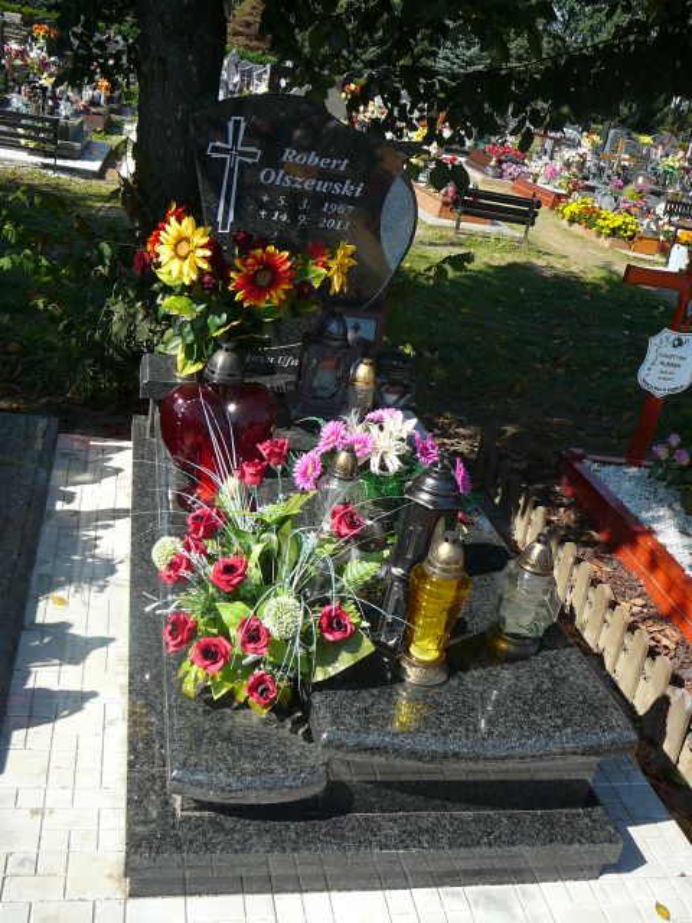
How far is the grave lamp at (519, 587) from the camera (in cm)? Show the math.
Edge pixels: (543, 532), (515, 659)
Physical size ≈ 28.3 cm
Size in pixels = √((543 − 515)² + (659 − 532)²) = 130 px
Focal length ≈ 930 px
Depth = focal length × physical size ÷ size in pixels = 930 × 28.3 ÷ 130 = 202.5 cm
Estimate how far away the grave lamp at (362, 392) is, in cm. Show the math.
Edge pixels: (366, 357), (358, 418)
Physical size ≈ 21.3 cm
Size in pixels = √((366 − 358)² + (418 − 357)²) = 62 px
Depth = focal length × physical size ÷ size in pixels = 930 × 21.3 ÷ 62 = 319.5 cm
